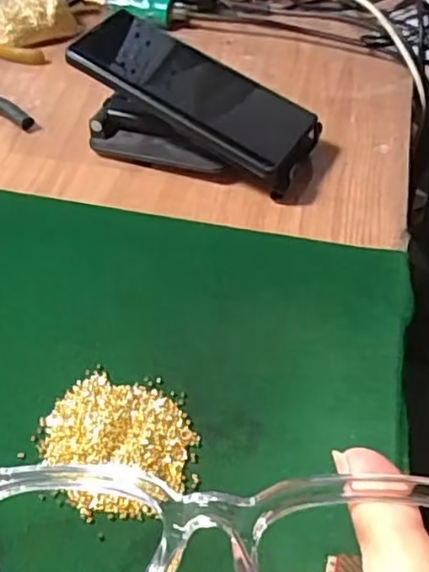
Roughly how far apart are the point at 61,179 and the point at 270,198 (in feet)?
0.48

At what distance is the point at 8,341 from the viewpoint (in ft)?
1.16

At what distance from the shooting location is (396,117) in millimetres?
510

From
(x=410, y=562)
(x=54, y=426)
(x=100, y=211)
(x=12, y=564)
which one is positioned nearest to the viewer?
(x=410, y=562)

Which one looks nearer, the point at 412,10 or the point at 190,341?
the point at 190,341

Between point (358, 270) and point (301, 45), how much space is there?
0.28 m

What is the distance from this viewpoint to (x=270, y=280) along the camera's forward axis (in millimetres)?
387

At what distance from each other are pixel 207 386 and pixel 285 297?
7.6 cm

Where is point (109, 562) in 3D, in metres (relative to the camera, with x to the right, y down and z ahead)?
(-0.045, 0.121, 0.268)

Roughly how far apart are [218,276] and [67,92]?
0.805 feet

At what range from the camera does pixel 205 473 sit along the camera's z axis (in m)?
0.30

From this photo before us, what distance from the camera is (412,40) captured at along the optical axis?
1.872 feet

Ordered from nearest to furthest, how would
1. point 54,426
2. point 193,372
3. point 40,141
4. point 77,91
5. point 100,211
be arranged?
point 54,426, point 193,372, point 100,211, point 40,141, point 77,91

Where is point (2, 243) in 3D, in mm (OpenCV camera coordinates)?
(-138, -28, 412)

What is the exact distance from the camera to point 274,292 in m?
0.38

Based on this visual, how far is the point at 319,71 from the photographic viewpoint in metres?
0.56

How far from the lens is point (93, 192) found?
440 millimetres

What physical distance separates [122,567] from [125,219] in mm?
231

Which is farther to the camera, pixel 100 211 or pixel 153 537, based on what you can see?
pixel 100 211

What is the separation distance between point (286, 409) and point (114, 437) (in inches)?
3.50

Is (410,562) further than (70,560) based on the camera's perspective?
No

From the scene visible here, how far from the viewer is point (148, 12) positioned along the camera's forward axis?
0.59 metres

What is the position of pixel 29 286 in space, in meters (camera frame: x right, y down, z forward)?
(-0.114, 0.000, 0.386)
